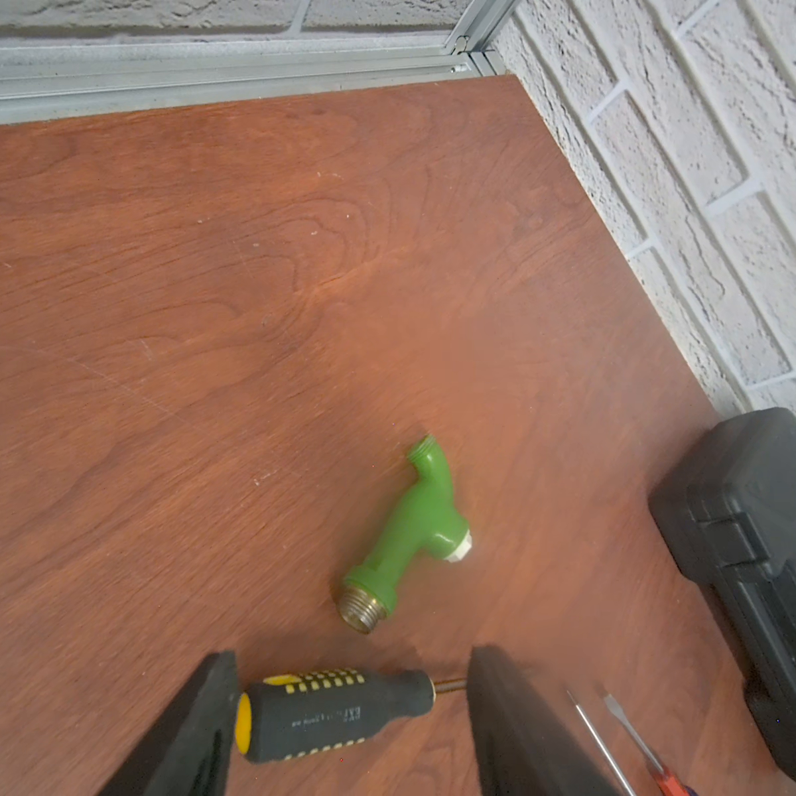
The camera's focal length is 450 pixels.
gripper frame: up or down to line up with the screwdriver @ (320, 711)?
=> down
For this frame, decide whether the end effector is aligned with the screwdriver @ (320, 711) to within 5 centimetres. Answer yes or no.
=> No.
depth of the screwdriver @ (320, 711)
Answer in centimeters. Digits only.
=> 18.0
